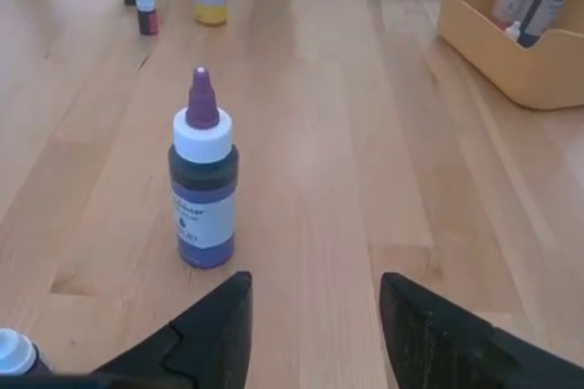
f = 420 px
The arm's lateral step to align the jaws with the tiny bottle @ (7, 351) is 12.0 centimetres left.
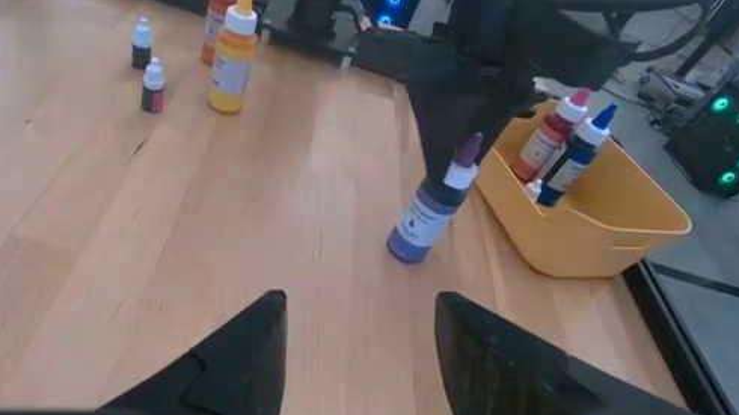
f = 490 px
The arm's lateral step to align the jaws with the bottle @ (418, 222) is 7.0 centimetres right.
